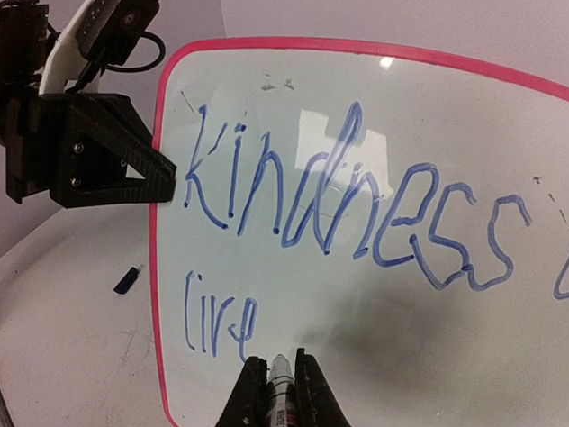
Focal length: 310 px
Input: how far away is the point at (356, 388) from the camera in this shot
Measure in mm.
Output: 147 millimeters.
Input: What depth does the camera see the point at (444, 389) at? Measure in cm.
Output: 12.9 centimeters.
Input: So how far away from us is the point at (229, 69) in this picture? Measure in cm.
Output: 14.1 centimeters.
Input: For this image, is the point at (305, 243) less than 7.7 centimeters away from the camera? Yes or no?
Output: No.
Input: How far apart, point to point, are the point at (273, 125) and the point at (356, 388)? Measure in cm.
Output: 14.2 centimeters.
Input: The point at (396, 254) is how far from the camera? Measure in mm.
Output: 128 millimeters.
